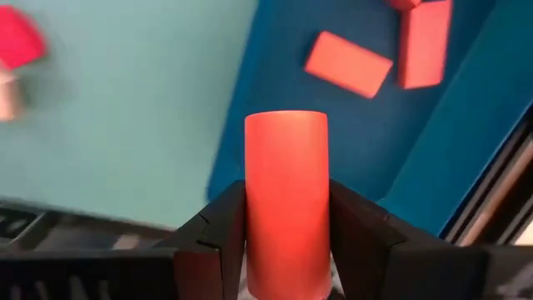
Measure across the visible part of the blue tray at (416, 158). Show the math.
True size: about 20.9 cm
Edge pixels: (238, 79), (515, 122)
Apparent size = sqrt((515 - 238)^2 + (122 - 79)^2) = 280 px
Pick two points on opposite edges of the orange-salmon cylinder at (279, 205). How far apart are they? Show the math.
True size: about 2.7 cm
Edge pixels: (247, 205), (328, 205)
Apparent size = 328 - 247 = 81 px
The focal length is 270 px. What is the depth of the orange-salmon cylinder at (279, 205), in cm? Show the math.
Depth = focal length * true size / apparent size = 270 * 2.7 / 81 = 9.0 cm
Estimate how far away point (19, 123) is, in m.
0.257
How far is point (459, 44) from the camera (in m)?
0.221
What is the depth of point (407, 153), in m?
0.267
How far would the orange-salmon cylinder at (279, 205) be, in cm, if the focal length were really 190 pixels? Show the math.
Depth = focal length * true size / apparent size = 190 * 2.7 / 81 = 6.3 cm
